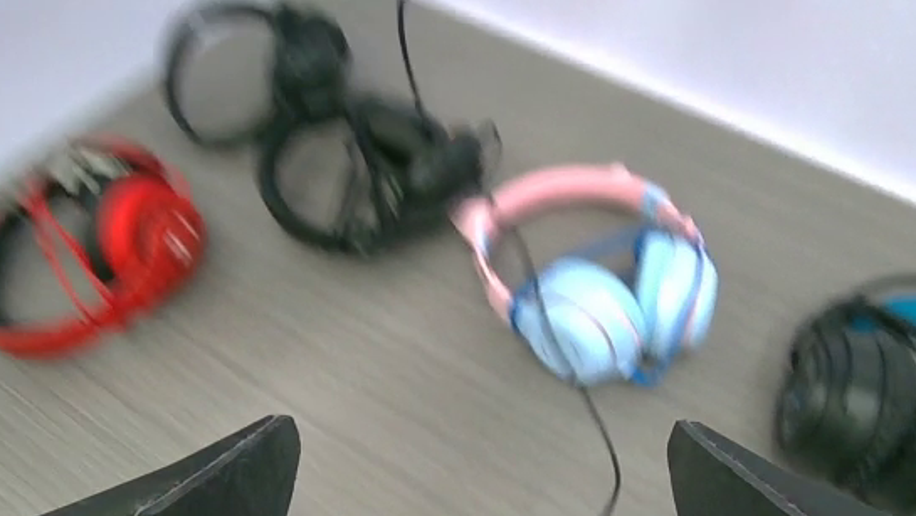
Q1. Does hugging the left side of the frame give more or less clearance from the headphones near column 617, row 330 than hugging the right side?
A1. More

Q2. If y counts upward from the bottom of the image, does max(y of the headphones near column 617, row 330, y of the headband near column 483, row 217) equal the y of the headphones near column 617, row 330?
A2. No

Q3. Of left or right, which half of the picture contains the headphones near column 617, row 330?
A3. Right

